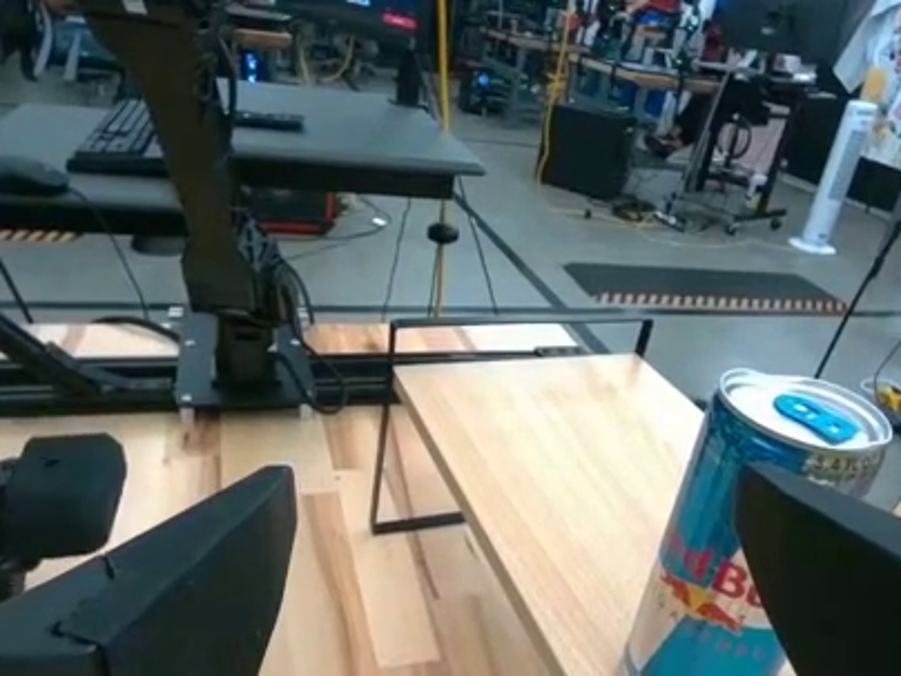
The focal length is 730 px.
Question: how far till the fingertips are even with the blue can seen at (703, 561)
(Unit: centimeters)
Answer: 10.3 cm.

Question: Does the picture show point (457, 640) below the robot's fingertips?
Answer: Yes.

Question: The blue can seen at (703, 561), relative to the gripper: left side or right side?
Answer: Right.

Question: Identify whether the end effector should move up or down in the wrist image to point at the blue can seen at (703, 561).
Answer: Down.

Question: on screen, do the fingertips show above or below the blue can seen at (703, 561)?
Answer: Above.

